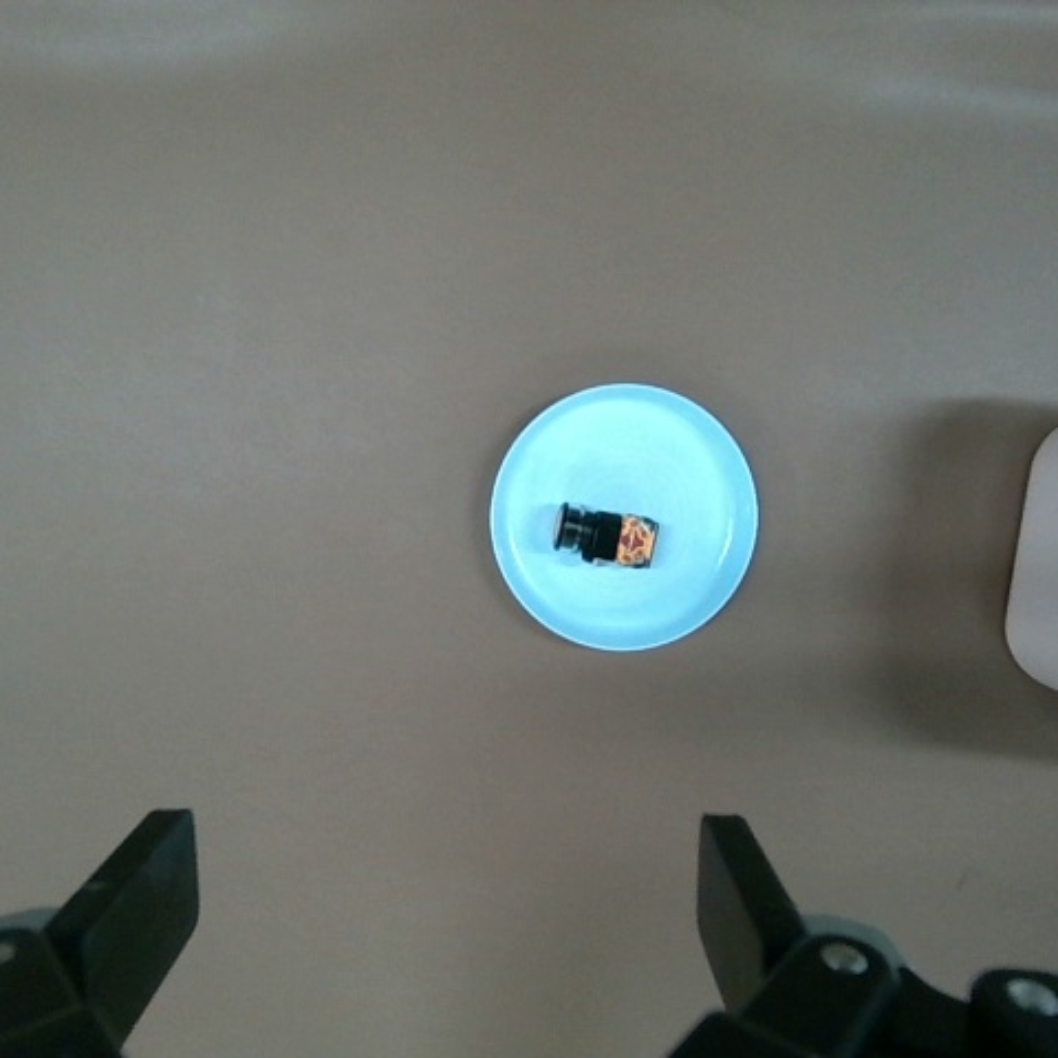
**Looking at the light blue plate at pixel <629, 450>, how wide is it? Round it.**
approximately 19cm

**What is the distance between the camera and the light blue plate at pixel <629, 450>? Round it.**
approximately 61cm

